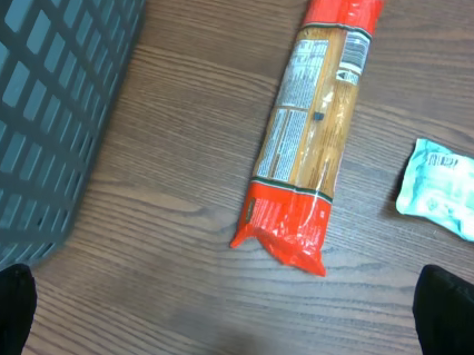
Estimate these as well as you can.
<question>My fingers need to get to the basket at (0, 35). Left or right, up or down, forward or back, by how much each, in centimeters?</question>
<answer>left by 11, then up by 5, then forward by 12</answer>
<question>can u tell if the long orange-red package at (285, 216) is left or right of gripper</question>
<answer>right</answer>
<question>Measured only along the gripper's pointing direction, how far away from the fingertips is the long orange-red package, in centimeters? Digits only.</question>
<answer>20</answer>
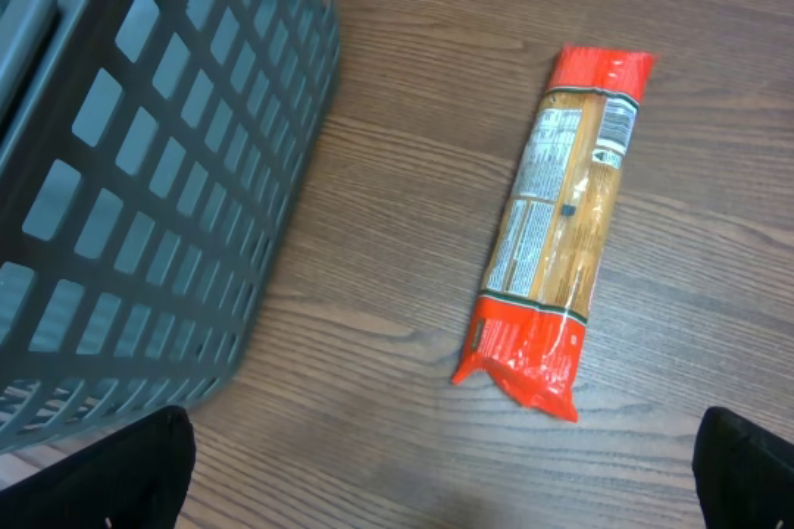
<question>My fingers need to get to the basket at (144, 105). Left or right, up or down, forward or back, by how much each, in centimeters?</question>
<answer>left by 11, then up by 5, then forward by 12</answer>
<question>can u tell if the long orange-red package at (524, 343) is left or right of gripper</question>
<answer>right</answer>
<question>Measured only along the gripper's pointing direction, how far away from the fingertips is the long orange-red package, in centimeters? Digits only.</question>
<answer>20</answer>
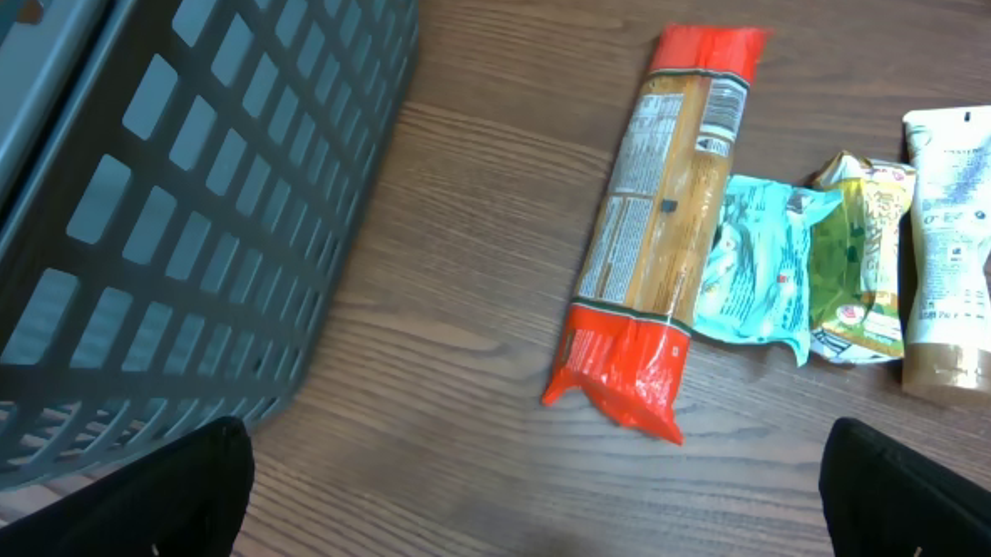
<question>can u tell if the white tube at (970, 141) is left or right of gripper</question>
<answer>right</answer>
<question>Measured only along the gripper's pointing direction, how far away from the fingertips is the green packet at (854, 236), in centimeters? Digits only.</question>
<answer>24</answer>
